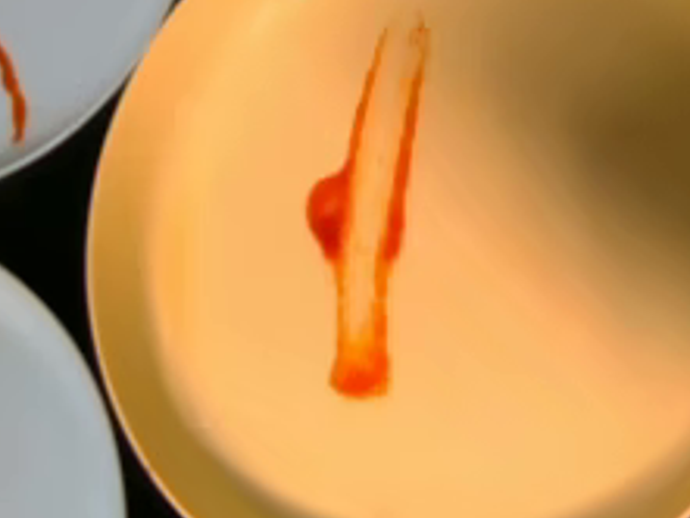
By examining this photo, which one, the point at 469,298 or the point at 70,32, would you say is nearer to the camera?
the point at 469,298

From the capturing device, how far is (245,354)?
0.271 meters

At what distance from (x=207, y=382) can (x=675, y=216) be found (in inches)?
5.02

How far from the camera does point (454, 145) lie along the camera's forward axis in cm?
26.1

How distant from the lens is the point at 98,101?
0.284 meters

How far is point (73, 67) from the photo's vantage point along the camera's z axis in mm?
296

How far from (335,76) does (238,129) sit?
3.1 centimetres

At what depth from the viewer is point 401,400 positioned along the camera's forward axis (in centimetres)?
25.6

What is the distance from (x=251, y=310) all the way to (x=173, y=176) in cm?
4.4

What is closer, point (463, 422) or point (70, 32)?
point (463, 422)

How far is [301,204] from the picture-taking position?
0.273 m

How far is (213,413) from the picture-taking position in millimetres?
271

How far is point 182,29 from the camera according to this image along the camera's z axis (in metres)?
0.274

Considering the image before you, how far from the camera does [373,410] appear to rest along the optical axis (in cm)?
25.8

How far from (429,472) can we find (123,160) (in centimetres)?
11.6

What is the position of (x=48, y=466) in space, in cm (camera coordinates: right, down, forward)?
(-7.8, 5.4, 27.8)

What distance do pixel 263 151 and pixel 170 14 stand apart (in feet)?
0.147

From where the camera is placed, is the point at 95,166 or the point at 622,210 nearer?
the point at 622,210

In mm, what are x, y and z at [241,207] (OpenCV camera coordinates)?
(-27, -14, 278)

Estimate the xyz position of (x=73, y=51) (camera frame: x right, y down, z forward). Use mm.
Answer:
(-78, -61, 297)

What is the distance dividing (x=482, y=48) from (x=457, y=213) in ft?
0.144
